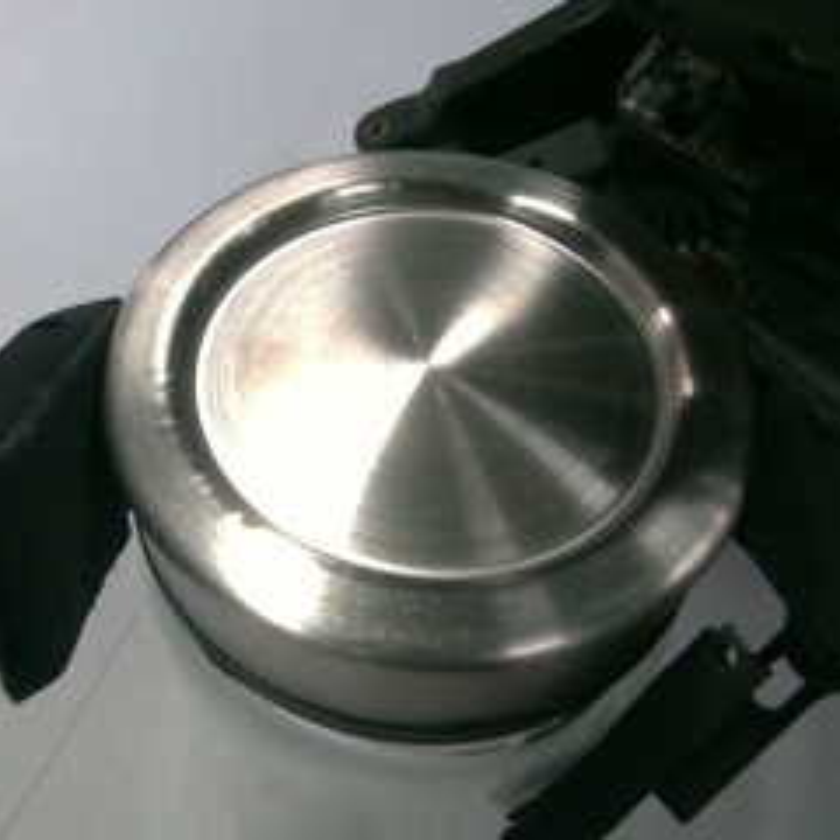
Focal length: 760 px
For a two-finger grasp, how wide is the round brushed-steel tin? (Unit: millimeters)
68 millimeters wide.
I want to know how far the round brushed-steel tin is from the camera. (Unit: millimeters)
I'd estimate 88 millimeters.
